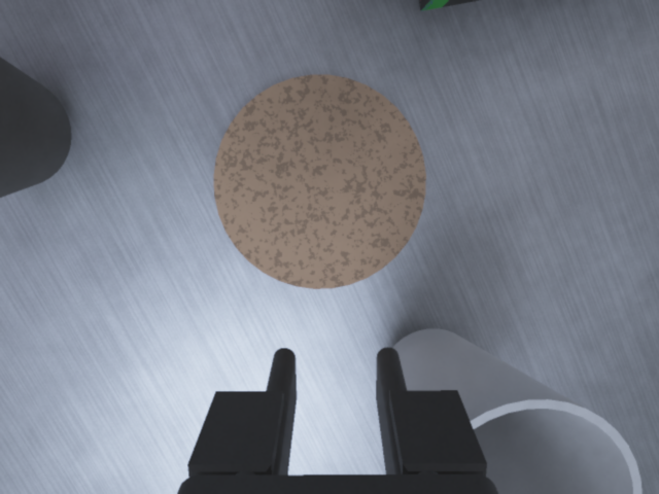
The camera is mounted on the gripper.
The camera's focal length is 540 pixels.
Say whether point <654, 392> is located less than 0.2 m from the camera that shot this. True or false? False.
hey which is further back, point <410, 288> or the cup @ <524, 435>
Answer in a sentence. Of point <410, 288> and the cup @ <524, 435>, the more distant from the viewpoint is point <410, 288>.
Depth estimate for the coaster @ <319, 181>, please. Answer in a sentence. The range from the camera to the coaster @ <319, 181> is 0.264 m.
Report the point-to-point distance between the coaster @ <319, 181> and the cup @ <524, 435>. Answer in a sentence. In the real scene, the coaster @ <319, 181> and the cup @ <524, 435> are separated by 0.150 m, point to point.
